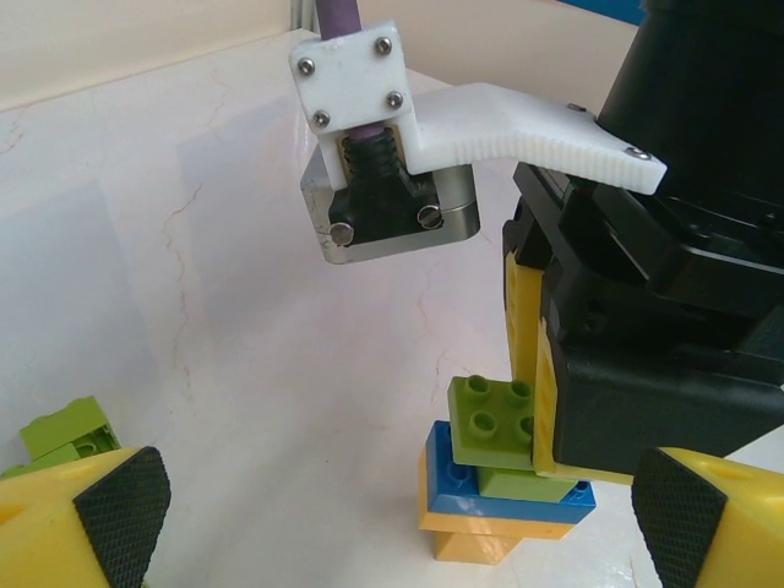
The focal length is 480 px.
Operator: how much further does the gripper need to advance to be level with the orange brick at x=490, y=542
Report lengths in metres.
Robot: It's 0.076 metres.
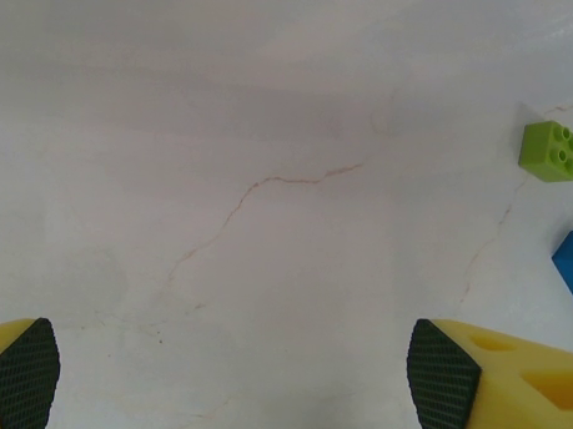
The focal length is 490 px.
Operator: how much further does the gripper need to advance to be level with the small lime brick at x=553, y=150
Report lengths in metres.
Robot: It's 0.223 metres.
